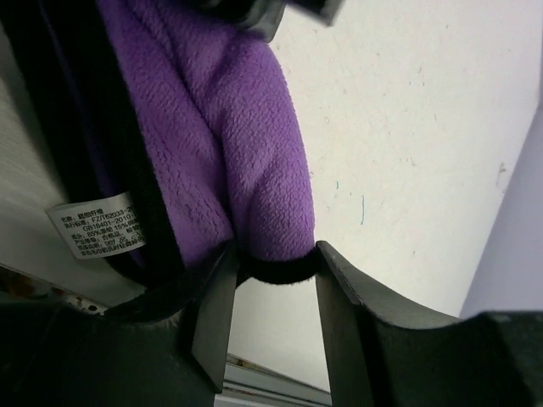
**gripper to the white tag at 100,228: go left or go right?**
left

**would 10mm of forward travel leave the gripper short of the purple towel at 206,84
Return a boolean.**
true

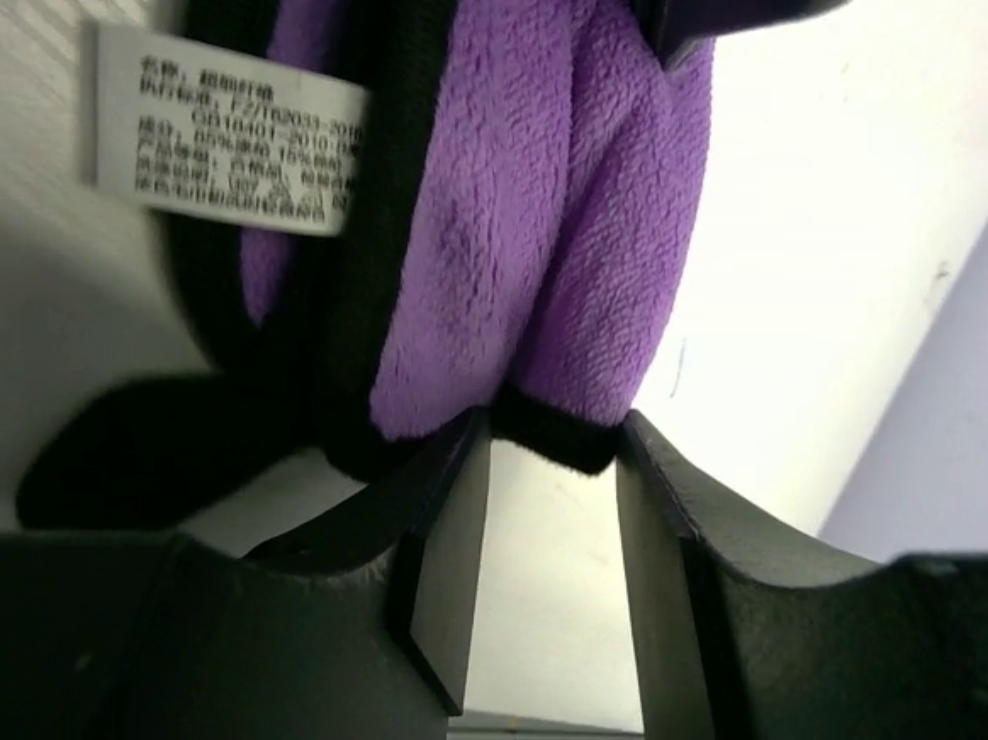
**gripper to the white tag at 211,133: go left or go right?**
left

